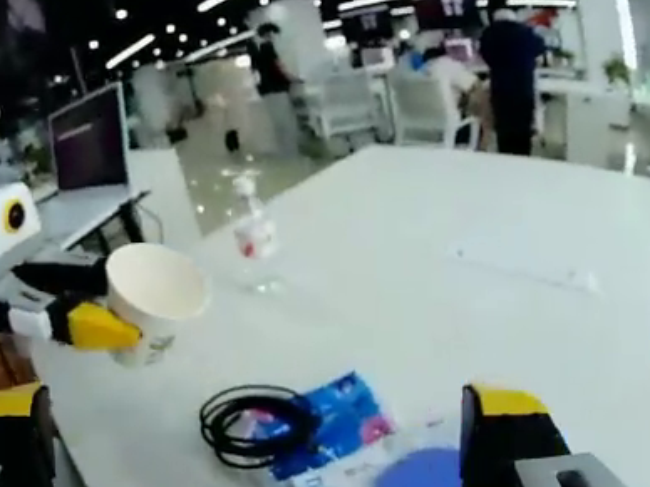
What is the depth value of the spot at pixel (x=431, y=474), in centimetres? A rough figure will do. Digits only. 24
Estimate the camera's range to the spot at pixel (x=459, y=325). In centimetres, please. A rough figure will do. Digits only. 42
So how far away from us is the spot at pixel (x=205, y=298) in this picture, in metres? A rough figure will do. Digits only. 0.22
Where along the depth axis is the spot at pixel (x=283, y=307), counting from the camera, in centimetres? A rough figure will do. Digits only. 50
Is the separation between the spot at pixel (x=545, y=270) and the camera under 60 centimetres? Yes
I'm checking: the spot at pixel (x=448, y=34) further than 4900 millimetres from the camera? No
